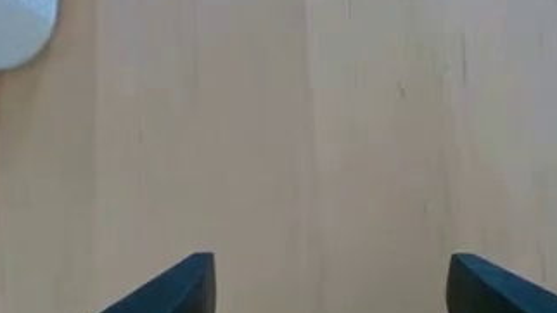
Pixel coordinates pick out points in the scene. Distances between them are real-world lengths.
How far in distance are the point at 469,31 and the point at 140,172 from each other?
0.465 feet

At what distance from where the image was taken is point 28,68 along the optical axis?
9.91 inches

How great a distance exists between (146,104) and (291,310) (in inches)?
4.11

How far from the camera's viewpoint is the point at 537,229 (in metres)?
0.198

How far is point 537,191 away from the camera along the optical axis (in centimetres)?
20.1

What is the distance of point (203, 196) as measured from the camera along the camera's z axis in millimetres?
222

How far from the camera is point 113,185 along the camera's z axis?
23.0 cm

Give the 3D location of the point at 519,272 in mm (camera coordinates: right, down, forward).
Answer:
(84, 41, 195)

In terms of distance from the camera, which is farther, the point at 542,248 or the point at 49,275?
the point at 49,275

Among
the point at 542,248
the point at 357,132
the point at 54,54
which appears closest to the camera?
the point at 542,248

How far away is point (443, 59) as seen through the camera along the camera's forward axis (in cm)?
21.9

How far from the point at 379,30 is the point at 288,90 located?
0.143 feet

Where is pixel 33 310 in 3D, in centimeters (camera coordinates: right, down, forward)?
(-10.0, 6.3, 22.2)

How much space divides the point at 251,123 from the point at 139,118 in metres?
0.049

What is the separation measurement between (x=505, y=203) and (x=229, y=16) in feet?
0.437

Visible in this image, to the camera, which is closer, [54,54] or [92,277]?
[92,277]

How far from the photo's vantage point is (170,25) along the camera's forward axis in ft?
0.800

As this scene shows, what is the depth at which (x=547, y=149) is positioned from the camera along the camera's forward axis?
0.671 ft

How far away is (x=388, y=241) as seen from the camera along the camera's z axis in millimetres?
206

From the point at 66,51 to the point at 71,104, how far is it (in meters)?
0.026

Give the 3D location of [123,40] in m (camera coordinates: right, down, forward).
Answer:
(-0.068, -0.051, 0.246)

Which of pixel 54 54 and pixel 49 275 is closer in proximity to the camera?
pixel 49 275

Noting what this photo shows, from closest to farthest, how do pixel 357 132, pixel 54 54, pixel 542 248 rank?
1. pixel 542 248
2. pixel 357 132
3. pixel 54 54
